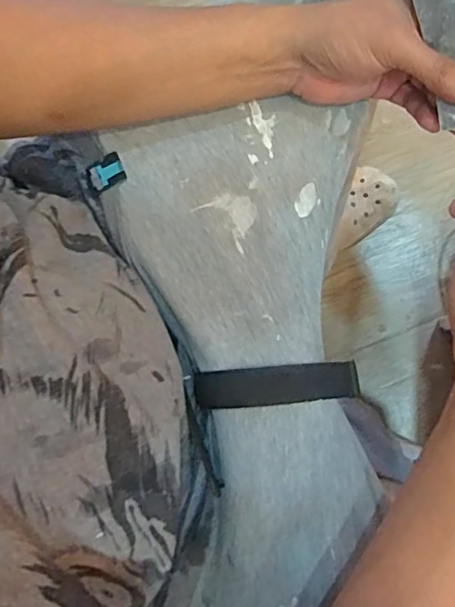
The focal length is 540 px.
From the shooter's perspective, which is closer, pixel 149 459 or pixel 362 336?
pixel 149 459

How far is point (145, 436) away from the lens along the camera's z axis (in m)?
0.351

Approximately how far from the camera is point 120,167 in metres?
0.408

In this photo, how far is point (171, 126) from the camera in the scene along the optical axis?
1.304 feet

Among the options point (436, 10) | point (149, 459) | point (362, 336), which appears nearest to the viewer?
point (436, 10)

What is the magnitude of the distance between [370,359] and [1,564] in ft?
1.962

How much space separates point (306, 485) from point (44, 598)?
15.7 centimetres

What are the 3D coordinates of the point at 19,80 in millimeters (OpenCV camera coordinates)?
(-121, -136, 333)

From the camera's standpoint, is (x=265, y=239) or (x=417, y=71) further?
(x=265, y=239)

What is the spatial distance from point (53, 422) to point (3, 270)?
8.6 centimetres

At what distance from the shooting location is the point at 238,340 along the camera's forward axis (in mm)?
384

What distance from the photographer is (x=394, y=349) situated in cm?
78.4

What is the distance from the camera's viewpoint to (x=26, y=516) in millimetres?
313

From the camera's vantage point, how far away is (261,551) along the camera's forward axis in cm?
37.4

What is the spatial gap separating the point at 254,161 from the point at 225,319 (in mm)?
115

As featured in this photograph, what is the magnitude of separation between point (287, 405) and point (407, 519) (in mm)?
107

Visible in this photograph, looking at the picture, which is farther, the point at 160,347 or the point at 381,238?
the point at 381,238

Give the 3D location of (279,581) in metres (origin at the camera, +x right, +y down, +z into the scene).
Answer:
(0.038, 0.167, 0.367)

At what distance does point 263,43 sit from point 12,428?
25.9 cm

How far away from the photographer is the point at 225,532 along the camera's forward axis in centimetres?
39.5

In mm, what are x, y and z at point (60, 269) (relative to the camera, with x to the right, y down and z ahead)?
(-98, -25, 360)

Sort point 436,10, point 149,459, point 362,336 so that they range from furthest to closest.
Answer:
point 362,336 > point 149,459 > point 436,10

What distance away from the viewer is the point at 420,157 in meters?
0.794
